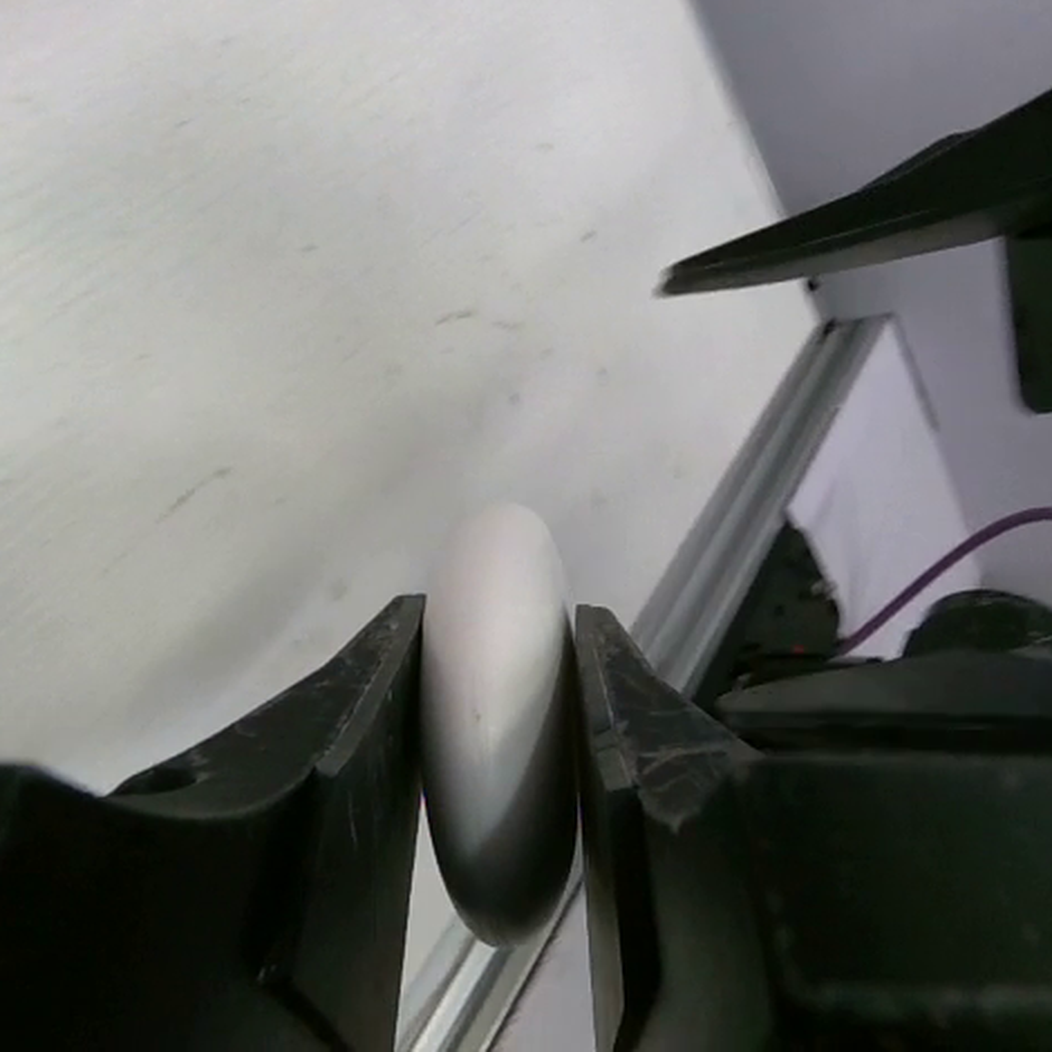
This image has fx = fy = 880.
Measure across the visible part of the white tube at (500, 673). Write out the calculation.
Physical span: about 6.3 cm
Edge pixels: (500, 506), (500, 945)
Span in pixels = 945 - 506 = 439 px
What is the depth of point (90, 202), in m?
0.212
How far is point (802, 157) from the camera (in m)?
0.507
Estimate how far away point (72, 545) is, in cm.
20.5
